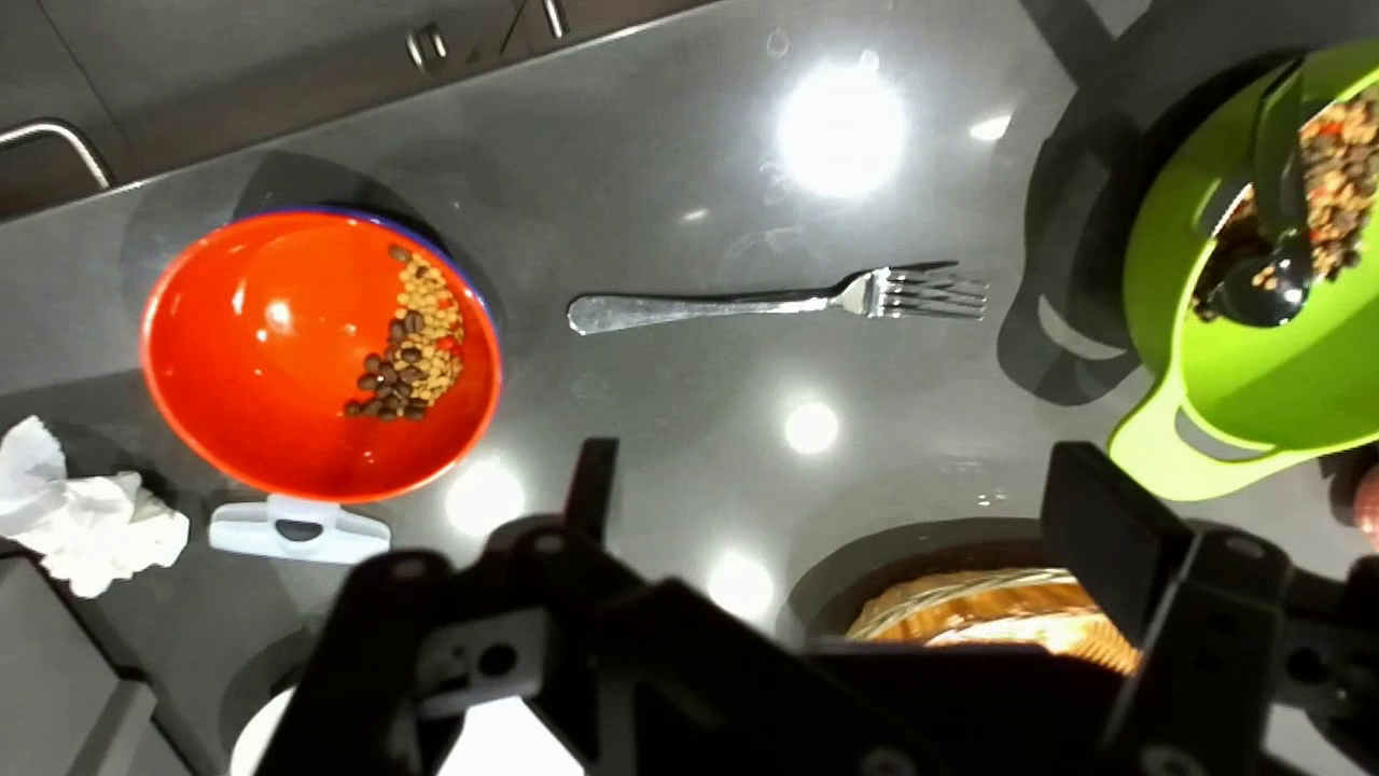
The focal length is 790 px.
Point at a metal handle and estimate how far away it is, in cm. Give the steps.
Position in the image: (600, 314)
Opposite edges: (568, 315), (803, 311)
Size in pixels = √((803 - 568)² + (315 - 311)²) = 235 px
Real size ≈ 11.9 cm
Depth = focal length × real size / size in pixels = 790 × 11.9 / 235 = 40.0 cm
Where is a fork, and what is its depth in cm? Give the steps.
Position in the image: (888, 292)
Opposite edges: (569, 305), (986, 289)
Size in pixels = √((986 - 569)² + (305 - 289)²) = 417 px
Real size ≈ 21.6 cm
Depth = focal length × real size / size in pixels = 790 × 21.6 / 417 = 40.9 cm
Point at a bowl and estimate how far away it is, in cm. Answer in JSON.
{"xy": [270, 308], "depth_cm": 35.5}
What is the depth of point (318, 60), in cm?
110.1
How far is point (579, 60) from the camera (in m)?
0.339
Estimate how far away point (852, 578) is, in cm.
50.6
